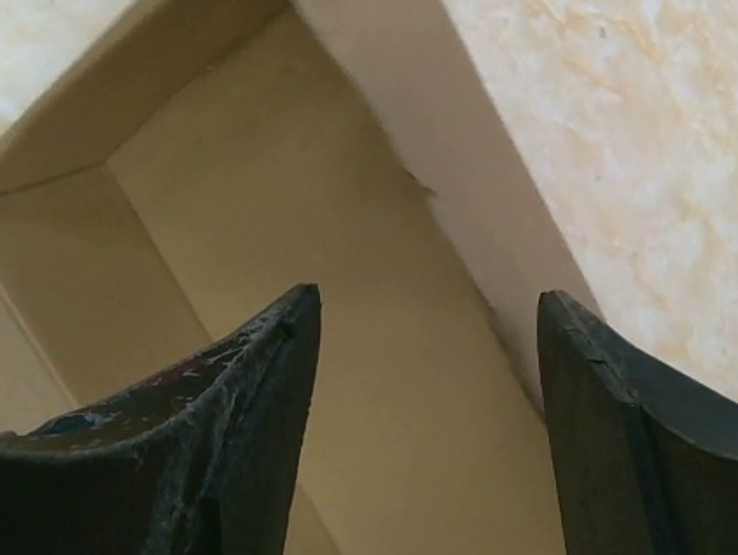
[INFO] the cardboard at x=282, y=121 lateral offset from jaws: 49mm left
[INFO] TCP approach distance the cardboard: 92mm
